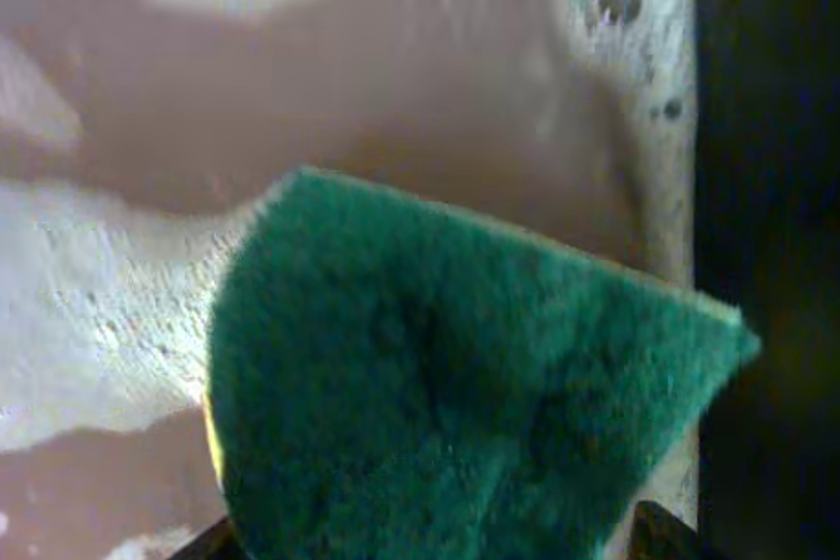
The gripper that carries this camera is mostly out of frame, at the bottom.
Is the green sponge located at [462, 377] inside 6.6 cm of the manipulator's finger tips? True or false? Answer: true
